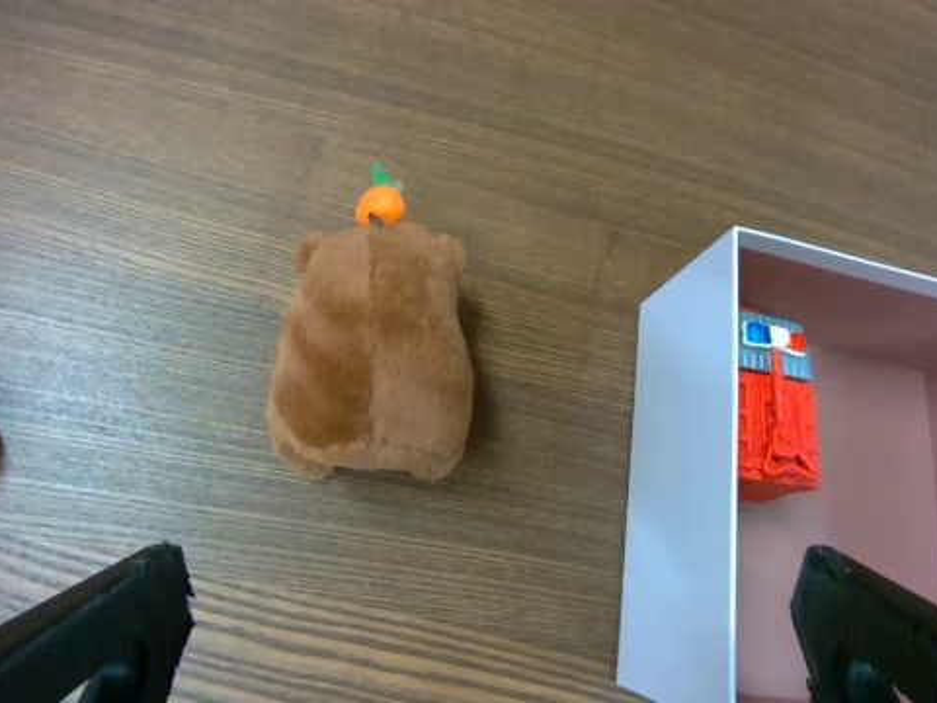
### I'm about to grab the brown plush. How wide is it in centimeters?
around 6.9 cm

